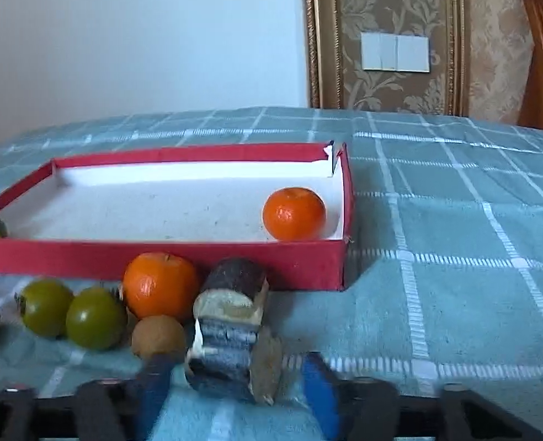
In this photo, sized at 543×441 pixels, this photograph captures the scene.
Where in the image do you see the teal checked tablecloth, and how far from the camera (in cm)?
(489, 281), 24.4 cm

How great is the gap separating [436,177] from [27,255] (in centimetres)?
38.3

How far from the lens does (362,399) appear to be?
8.4 centimetres

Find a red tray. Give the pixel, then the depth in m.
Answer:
[85, 259], 0.248 m

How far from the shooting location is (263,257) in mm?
234

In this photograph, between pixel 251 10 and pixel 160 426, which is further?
pixel 251 10

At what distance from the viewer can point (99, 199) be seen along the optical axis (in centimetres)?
38.1

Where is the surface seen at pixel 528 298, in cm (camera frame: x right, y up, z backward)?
(16.6, -4.5, -22.4)

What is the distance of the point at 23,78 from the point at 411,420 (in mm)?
1113

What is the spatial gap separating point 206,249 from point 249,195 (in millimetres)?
143

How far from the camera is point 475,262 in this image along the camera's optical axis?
26.6cm

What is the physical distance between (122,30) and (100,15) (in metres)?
0.07

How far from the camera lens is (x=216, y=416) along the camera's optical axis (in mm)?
160

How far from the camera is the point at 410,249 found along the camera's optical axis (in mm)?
282

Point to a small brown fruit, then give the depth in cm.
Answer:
(159, 336), 18.3 cm

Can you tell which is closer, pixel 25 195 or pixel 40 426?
pixel 40 426

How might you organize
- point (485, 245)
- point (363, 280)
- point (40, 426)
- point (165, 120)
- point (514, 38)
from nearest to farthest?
point (40, 426)
point (363, 280)
point (485, 245)
point (165, 120)
point (514, 38)

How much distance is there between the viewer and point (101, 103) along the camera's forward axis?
934 millimetres

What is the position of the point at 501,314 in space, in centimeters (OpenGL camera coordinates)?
(13.8, -5.2, -21.3)

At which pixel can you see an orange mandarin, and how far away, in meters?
[293, 214], 0.277 meters

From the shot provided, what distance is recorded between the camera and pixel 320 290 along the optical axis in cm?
24.3
